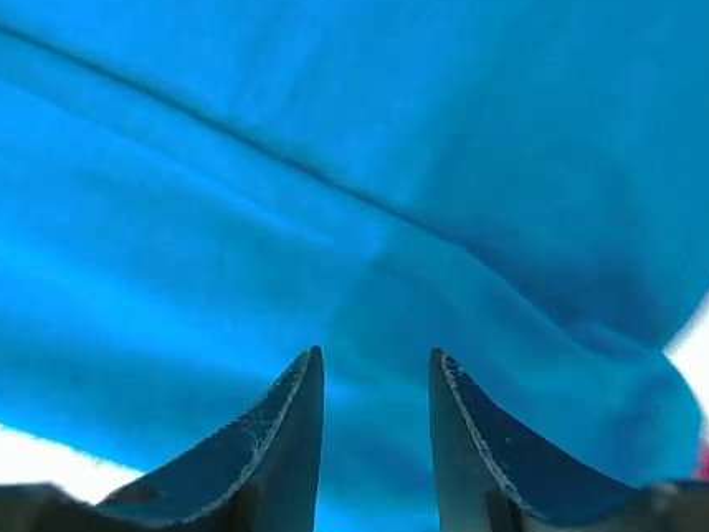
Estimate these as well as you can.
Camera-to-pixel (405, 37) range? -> 14 cm
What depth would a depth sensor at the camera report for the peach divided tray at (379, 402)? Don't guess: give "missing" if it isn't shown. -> missing
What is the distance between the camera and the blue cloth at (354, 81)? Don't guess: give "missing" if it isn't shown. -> 15 cm
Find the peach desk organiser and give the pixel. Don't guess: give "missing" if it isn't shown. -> missing
